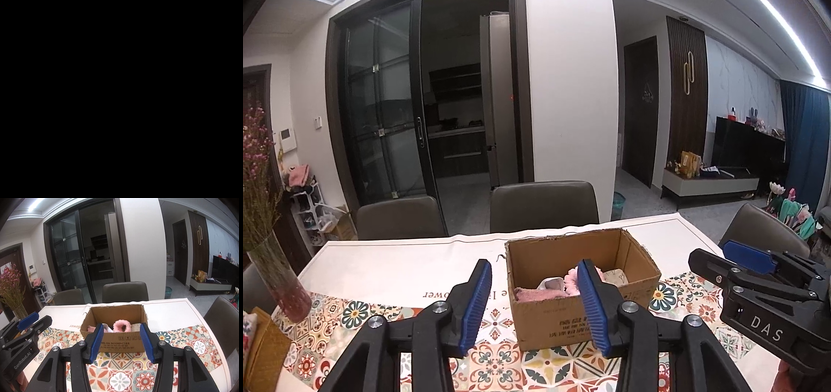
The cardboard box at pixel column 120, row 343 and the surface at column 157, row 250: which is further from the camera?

The surface at column 157, row 250

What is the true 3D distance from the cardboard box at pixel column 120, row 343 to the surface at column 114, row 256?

149.3 centimeters

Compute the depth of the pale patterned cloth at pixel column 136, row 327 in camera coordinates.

38.5 centimeters

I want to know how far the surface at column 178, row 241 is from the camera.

234.5 centimeters

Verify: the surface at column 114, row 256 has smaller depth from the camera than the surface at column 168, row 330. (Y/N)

N

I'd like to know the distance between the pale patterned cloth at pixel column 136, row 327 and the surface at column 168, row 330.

17.7 centimeters

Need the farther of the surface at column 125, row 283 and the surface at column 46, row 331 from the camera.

The surface at column 125, row 283

